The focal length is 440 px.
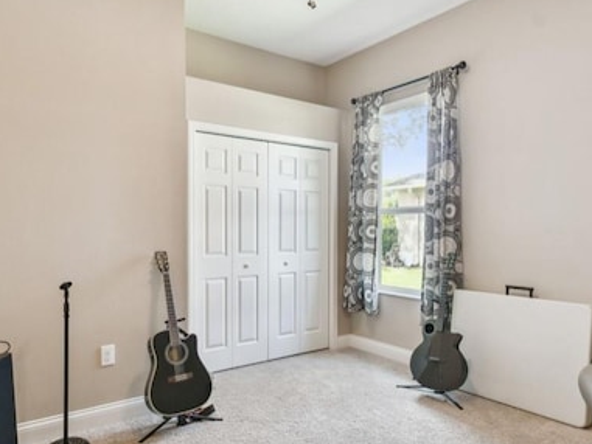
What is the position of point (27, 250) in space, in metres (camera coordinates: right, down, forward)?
(-1.43, 0.15, 2.25)

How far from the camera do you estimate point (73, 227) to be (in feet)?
7.84

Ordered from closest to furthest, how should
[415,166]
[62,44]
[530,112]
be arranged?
1. [62,44]
2. [530,112]
3. [415,166]

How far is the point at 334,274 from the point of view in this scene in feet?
13.8

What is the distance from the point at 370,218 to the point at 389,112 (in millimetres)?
933

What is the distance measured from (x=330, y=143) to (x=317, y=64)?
0.91 meters

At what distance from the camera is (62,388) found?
2338 mm

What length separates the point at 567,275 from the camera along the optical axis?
2844mm

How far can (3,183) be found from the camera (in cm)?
219

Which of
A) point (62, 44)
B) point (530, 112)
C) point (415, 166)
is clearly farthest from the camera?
point (415, 166)

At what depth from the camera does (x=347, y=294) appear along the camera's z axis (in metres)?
4.08

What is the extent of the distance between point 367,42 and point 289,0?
1025 mm

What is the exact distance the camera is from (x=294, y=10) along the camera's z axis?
11.1ft

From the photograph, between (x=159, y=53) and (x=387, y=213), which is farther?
(x=387, y=213)

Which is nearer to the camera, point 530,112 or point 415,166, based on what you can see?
point 530,112

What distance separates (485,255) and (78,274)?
2732 mm

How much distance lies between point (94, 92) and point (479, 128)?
260 cm

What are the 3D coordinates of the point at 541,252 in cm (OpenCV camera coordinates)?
(159, 20, 297)

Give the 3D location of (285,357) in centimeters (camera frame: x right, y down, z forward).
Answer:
(-11, 120, 384)

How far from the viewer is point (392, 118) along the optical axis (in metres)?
3.92

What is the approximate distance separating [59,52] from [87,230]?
0.99 m

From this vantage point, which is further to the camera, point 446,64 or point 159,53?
point 446,64

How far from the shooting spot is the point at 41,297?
7.49 ft
